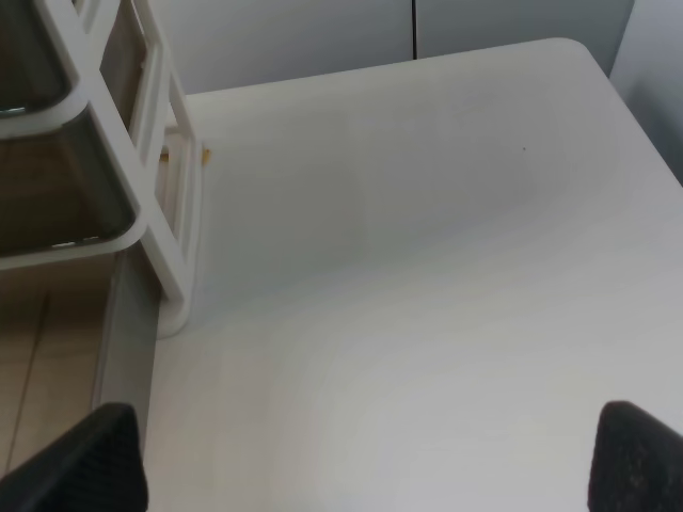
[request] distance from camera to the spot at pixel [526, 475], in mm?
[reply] Depth: 370 mm.
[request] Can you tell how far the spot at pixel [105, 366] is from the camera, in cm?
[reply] Estimated at 33.8 cm.
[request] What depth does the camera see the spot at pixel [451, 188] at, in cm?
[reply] The camera is 52.0 cm from the spot at pixel [451, 188].
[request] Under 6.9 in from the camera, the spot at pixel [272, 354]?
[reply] No
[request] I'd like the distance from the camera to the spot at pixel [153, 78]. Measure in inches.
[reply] That's 18.5 in.
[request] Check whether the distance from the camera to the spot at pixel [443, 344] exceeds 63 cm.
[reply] No
